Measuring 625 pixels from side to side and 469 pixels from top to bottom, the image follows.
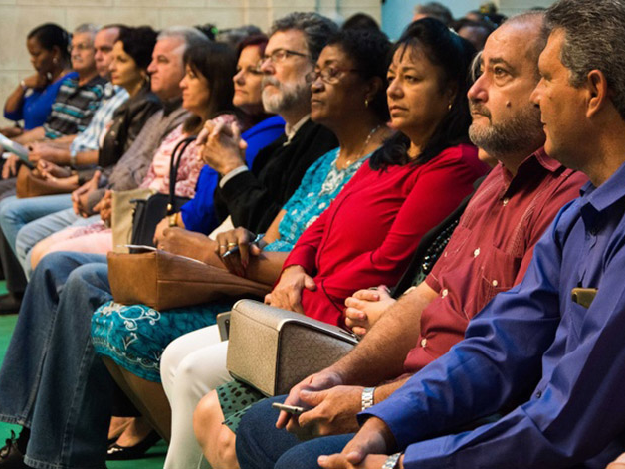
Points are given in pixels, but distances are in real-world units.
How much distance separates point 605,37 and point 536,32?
70cm

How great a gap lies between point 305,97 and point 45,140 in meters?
3.63

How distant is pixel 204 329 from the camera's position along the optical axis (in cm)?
334

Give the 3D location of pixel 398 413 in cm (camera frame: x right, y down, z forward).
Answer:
(16, 32, 196)

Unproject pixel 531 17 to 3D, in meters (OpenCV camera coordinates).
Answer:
(0.50, -0.50, 2.48)

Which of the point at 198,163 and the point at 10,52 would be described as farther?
the point at 10,52

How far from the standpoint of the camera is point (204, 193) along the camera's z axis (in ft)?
14.6

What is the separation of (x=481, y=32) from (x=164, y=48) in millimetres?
1999

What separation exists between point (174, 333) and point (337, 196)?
66cm

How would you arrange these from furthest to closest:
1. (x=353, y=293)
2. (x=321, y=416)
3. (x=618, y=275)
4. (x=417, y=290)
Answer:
(x=353, y=293) > (x=417, y=290) > (x=321, y=416) > (x=618, y=275)

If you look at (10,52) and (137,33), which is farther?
(10,52)

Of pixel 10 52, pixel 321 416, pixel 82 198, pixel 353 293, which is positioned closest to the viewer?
pixel 321 416

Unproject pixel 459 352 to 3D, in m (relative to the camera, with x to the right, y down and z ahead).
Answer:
(0.27, 0.22, 2.01)

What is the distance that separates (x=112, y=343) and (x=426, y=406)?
161 centimetres

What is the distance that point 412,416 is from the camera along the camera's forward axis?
1957mm

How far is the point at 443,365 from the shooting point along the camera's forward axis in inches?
79.0

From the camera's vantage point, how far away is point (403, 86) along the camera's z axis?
3102 millimetres

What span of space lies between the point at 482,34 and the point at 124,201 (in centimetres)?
169

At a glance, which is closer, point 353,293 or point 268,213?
point 353,293

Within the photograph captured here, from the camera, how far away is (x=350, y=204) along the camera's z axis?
10.6ft

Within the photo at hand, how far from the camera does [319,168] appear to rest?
3.79 metres

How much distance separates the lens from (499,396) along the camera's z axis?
198cm

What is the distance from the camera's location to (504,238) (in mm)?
2325
